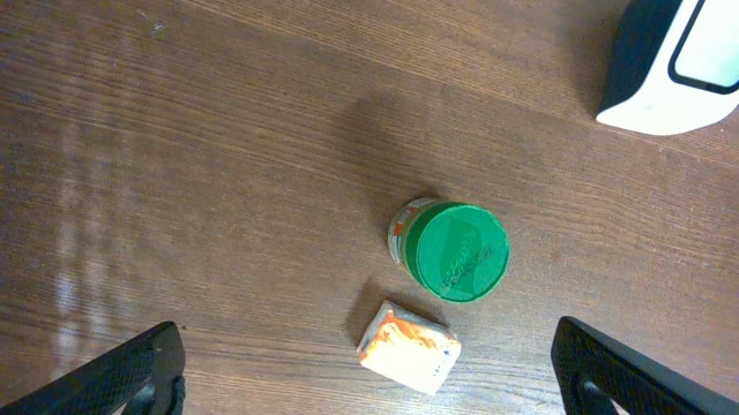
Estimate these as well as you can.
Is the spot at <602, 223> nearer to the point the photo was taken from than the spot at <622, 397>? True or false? false
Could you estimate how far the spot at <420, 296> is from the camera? 13.0 inches or so.
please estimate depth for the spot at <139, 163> Its depth is about 11.1 inches.
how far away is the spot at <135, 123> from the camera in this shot It's about 11.0 inches away.
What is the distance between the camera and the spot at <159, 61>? Approximately 11.0 inches.
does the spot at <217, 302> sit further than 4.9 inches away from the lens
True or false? true
